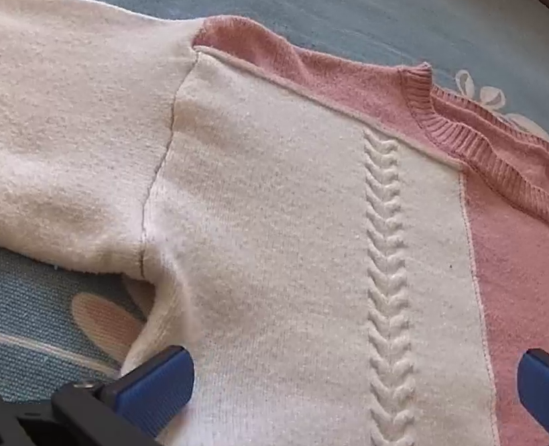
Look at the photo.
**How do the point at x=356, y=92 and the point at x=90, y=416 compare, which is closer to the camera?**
The point at x=90, y=416, it seems.

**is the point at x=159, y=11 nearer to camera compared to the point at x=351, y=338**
No.

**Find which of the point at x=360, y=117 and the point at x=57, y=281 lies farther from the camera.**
The point at x=360, y=117 is further away.

